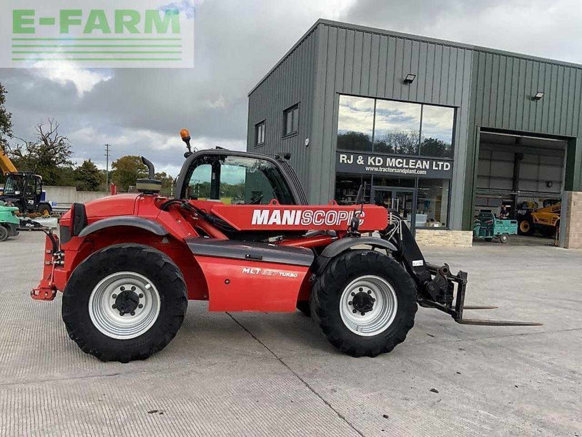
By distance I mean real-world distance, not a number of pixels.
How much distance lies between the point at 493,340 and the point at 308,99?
432 inches

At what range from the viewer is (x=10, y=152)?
4197 centimetres

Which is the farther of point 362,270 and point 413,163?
point 413,163

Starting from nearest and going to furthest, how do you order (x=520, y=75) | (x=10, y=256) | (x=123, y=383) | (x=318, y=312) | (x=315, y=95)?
(x=123, y=383)
(x=318, y=312)
(x=10, y=256)
(x=315, y=95)
(x=520, y=75)

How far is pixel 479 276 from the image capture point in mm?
10164

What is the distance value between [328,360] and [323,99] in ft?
36.9

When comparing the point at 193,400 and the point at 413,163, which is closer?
the point at 193,400

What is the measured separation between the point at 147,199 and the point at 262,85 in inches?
651

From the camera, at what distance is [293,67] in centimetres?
1627

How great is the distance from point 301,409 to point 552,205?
27727 mm

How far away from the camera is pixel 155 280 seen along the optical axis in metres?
4.24

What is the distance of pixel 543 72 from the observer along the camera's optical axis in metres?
17.3

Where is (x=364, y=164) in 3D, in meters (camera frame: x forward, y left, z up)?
(15.23, -2.45, 1.81)

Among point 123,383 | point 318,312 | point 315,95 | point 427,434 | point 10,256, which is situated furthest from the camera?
point 315,95

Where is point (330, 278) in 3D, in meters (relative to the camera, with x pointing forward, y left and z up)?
(4.54, -0.39, -0.59)

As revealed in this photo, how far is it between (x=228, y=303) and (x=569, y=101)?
60.1 ft

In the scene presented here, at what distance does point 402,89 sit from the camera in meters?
15.3

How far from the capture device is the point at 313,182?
48.1 feet

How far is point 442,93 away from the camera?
15.9 m

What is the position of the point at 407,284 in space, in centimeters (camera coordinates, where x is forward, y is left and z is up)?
(472, -120, -68)

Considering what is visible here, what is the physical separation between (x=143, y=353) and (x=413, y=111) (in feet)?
44.7

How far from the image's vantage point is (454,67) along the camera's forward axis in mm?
15922

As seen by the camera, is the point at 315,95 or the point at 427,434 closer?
the point at 427,434
